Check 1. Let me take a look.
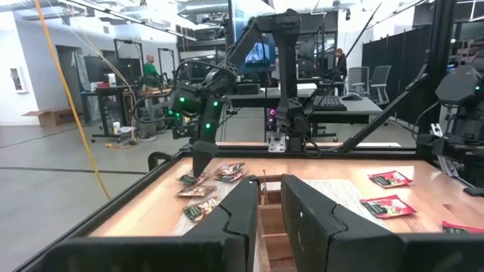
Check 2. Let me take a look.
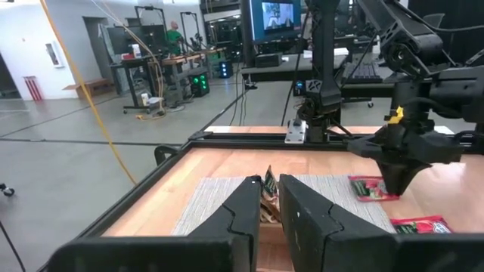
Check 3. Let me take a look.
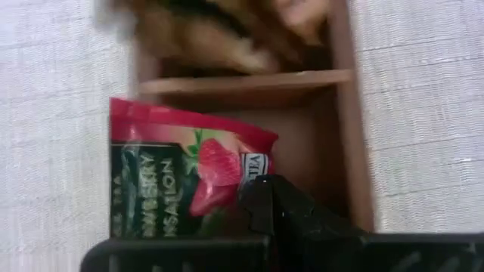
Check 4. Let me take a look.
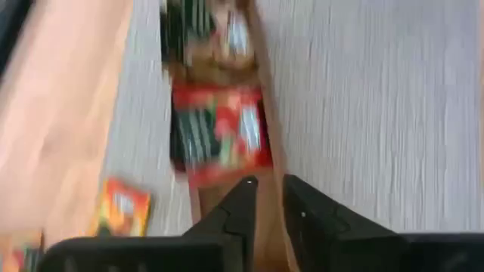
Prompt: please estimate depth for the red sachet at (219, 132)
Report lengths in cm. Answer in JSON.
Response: {"estimate_cm": 18}

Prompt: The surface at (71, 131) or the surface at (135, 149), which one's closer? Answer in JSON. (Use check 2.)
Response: {"estimate": "surface at (135, 149)"}

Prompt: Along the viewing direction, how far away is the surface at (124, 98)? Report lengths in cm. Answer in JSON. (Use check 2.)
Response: {"estimate_cm": 580}

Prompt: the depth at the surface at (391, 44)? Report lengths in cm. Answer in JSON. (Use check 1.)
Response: {"estimate_cm": 405}

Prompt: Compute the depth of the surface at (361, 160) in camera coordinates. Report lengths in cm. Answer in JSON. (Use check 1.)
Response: {"estimate_cm": 71}

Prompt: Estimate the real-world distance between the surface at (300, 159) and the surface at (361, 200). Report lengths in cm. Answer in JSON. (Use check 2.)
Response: {"estimate_cm": 20}

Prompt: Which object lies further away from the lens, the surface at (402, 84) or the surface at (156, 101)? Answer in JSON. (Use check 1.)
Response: {"estimate": "surface at (156, 101)"}

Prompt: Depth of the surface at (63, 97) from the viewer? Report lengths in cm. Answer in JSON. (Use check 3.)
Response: {"estimate_cm": 13}

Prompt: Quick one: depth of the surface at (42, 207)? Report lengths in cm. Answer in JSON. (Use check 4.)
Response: {"estimate_cm": 29}

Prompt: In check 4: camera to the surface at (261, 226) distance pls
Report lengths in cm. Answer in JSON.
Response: {"estimate_cm": 22}

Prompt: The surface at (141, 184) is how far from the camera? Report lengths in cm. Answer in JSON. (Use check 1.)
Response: {"estimate_cm": 59}

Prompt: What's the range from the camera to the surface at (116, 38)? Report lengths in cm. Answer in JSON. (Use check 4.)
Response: {"estimate_cm": 30}

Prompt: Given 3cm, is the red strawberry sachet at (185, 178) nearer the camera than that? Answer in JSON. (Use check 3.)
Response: {"estimate": false}

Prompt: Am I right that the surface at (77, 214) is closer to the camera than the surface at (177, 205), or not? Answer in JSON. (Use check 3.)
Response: {"estimate": false}

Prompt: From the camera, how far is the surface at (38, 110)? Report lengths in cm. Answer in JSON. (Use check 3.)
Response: {"estimate_cm": 13}

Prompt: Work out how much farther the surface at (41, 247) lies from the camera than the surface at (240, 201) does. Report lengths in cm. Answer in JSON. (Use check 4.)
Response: {"estimate_cm": 21}

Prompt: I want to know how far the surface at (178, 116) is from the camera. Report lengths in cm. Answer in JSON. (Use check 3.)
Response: {"estimate_cm": 8}

